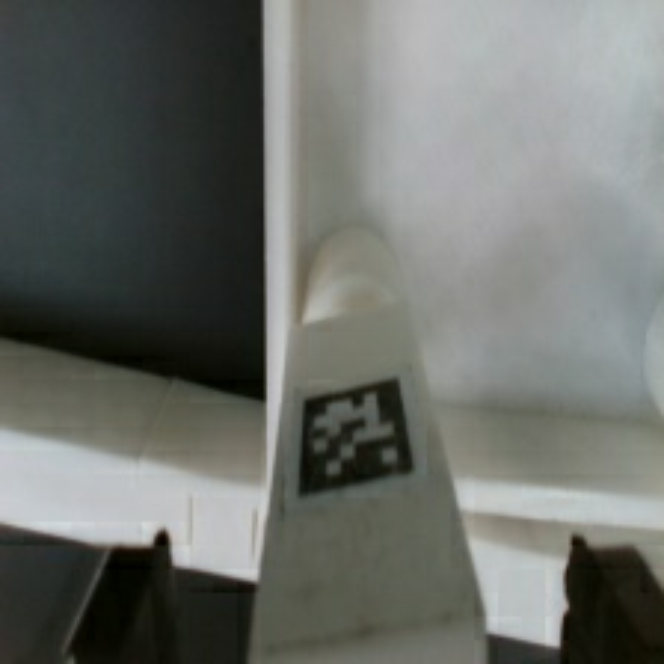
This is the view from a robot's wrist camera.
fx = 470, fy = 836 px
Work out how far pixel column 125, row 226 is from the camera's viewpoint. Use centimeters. 15.5 centimetres
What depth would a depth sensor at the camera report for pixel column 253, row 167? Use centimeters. 15.0 centimetres
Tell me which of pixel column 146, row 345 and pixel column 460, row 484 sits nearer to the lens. pixel column 460, row 484
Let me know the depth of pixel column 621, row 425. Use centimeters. 16.5 centimetres
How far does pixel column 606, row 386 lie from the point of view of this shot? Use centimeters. 16.2 centimetres
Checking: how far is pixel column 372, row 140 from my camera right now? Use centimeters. 14.4 centimetres
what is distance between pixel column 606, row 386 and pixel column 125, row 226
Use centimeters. 16.6 centimetres
